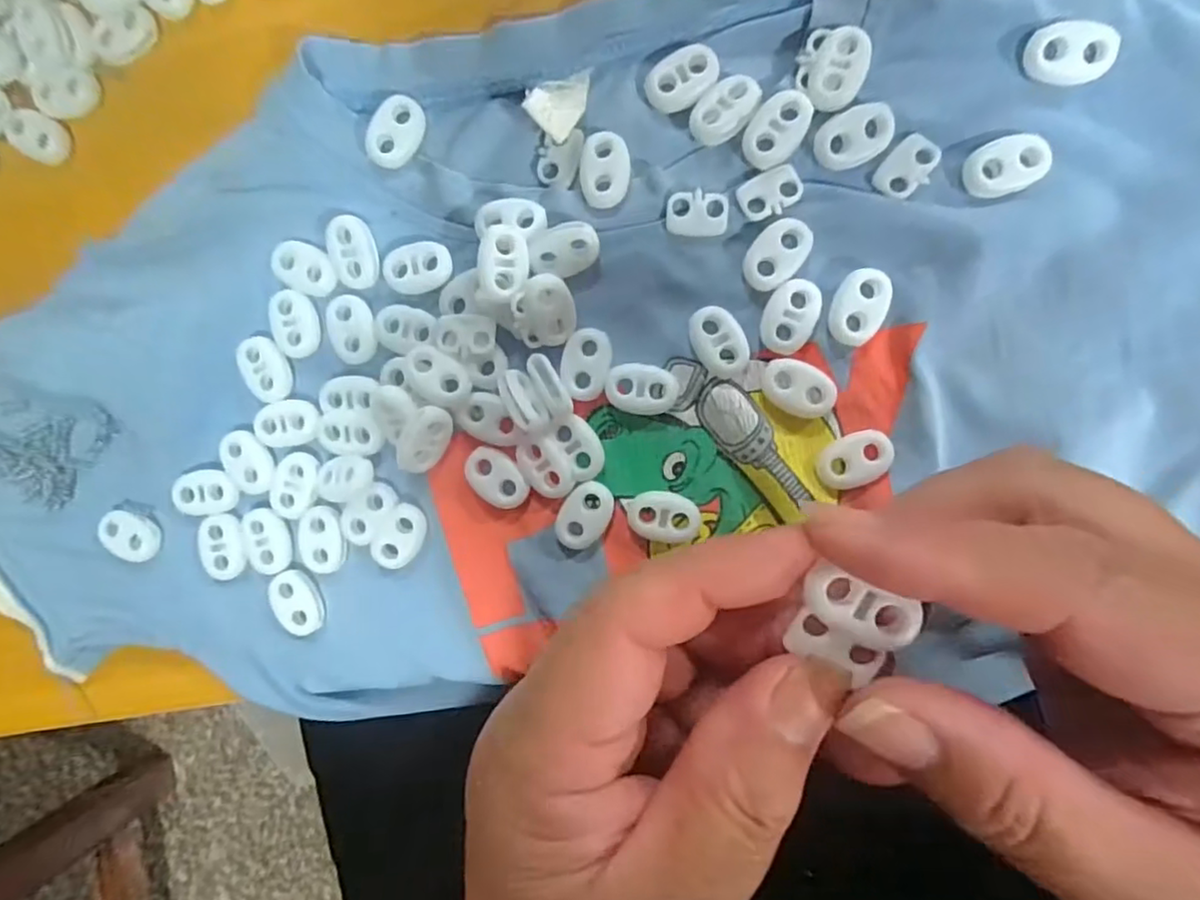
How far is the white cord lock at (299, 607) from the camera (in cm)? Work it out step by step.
Edge pixels: (281, 572), (310, 635)
Real size ~ 2.3 cm
Apparent size = sqrt((310 - 281)**2 + (635 - 572)**2) = 69 px
Focal length ~ 640 px
Distance from the camera = focal length * real size / apparent size = 640 * 2.3 / 69 = 21.3 cm
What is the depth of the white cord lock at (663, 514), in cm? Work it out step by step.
Edge pixels: (626, 517), (702, 517)
Real size ~ 2.4 cm
Apparent size = 702 - 626 = 76 px
Distance from the camera = focal length * real size / apparent size = 640 * 2.4 / 76 = 20.2 cm
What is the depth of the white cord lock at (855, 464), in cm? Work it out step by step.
Edge pixels: (816, 461), (893, 461)
Real size ~ 2.3 cm
Apparent size = 893 - 816 = 77 px
Distance from the camera = focal length * real size / apparent size = 640 * 2.3 / 77 = 19.1 cm
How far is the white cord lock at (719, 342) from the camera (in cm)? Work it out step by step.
Edge pixels: (719, 307), (719, 377)
Real size ~ 2.1 cm
Apparent size = 377 - 307 = 70 px
Distance from the camera = focal length * real size / apparent size = 640 * 2.1 / 70 = 19.2 cm
